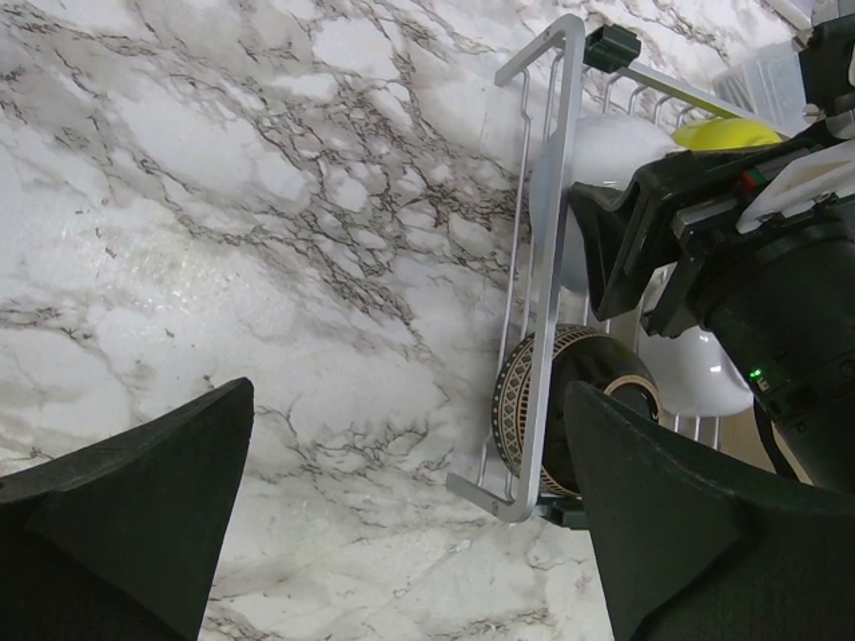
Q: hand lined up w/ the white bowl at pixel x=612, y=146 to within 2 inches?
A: No.
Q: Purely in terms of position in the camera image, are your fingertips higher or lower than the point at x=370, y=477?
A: Higher.
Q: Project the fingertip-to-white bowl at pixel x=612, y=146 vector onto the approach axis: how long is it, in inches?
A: ~7.5 inches.
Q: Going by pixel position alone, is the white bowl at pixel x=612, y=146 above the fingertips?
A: Yes.
